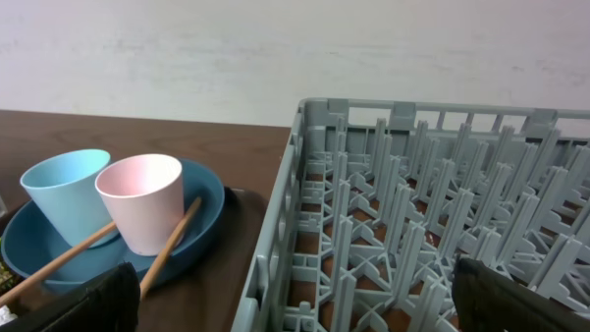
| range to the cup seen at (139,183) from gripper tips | 27.5 cm. |
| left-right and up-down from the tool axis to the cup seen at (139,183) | Left by 15.3 cm and down by 7.3 cm. |
